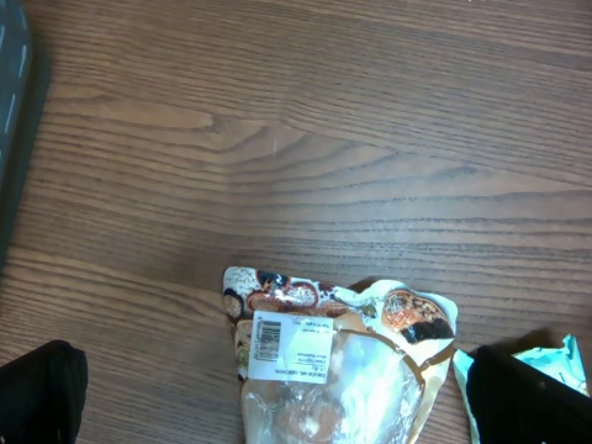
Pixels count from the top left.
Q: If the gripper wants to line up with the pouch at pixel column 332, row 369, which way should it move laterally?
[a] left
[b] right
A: b
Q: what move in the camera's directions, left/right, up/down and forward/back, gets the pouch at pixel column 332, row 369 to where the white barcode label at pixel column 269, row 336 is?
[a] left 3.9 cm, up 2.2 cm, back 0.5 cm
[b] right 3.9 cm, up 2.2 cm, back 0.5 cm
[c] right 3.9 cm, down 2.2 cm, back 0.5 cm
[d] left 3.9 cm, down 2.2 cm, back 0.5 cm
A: a
